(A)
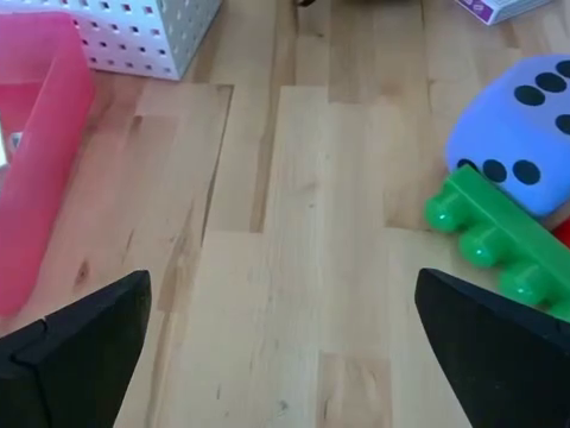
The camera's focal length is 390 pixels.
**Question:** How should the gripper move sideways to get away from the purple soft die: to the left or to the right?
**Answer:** left

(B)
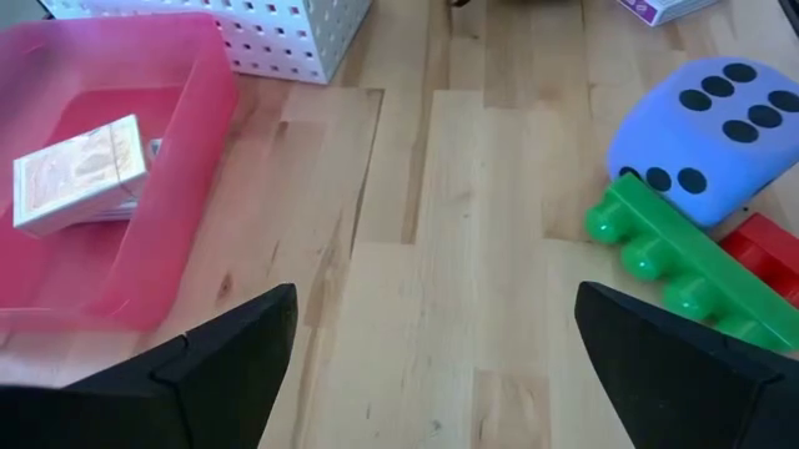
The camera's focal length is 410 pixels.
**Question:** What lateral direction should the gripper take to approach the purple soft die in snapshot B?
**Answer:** right

